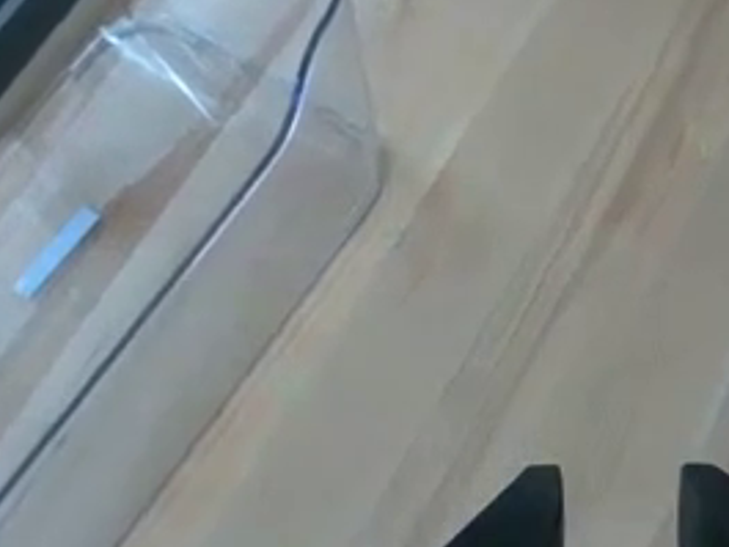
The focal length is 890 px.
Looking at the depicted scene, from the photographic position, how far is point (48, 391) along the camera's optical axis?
0.355 metres

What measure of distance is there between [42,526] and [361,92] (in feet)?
0.660

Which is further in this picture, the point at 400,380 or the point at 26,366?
the point at 26,366

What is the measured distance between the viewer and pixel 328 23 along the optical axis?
39.0 centimetres

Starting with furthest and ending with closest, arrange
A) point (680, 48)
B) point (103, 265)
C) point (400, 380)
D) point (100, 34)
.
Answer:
point (100, 34) → point (103, 265) → point (680, 48) → point (400, 380)

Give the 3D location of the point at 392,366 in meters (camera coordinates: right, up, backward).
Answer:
(0.011, -0.034, -0.325)

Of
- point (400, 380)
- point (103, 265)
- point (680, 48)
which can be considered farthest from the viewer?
point (103, 265)

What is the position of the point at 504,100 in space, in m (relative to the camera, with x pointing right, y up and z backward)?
(0.056, 0.069, -0.357)

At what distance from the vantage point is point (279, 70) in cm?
38.8

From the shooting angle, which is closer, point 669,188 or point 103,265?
point 669,188

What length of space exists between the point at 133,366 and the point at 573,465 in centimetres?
16.7

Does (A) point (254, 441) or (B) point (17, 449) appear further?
(B) point (17, 449)

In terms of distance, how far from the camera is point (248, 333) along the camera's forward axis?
1.128 ft

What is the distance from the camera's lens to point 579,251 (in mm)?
325

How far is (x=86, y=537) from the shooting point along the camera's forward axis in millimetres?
329

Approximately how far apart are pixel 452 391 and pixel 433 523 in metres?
0.047

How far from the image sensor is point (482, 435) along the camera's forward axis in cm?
30.7

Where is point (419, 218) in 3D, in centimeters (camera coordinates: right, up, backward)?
(2.2, 2.1, -34.6)

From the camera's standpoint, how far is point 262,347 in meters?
0.341

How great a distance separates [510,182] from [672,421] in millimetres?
111

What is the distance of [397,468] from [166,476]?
3.26 inches

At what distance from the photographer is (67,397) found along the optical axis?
13.89 inches

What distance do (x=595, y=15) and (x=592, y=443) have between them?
17.8cm
